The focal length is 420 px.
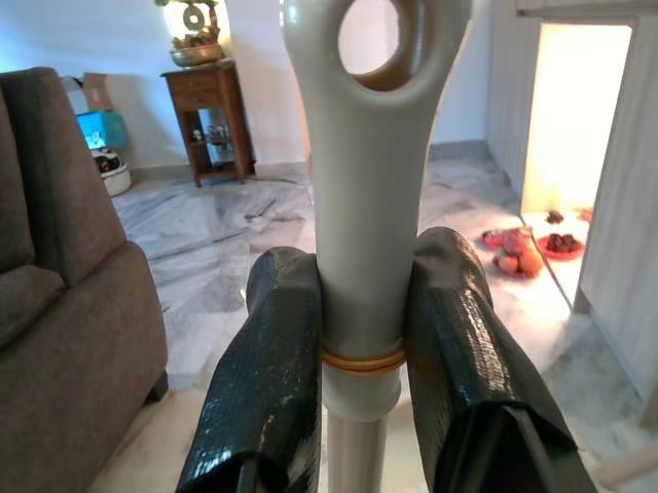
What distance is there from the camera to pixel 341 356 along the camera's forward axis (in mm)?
92

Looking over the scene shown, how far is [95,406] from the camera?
0.819 meters

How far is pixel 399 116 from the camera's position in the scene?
64 mm

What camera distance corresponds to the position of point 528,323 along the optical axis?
119.2 centimetres

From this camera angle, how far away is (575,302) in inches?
46.91

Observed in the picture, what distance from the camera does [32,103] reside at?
78.4cm

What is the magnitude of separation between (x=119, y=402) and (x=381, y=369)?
96.8 cm

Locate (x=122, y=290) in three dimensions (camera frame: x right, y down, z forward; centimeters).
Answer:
(-44.1, 9.6, 88.9)

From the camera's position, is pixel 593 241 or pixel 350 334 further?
pixel 593 241

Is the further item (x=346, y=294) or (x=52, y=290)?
(x=52, y=290)

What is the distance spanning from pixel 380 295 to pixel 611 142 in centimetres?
111.6

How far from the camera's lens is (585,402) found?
94.0cm

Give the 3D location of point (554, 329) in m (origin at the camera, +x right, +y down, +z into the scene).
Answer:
(0.617, 0.233, 1.158)

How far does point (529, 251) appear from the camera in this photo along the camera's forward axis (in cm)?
136.6

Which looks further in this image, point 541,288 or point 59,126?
point 541,288

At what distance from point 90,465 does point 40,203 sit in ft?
1.711

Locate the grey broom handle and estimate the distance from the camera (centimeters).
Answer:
(359,205), 7.3 centimeters

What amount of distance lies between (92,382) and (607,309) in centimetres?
114.8
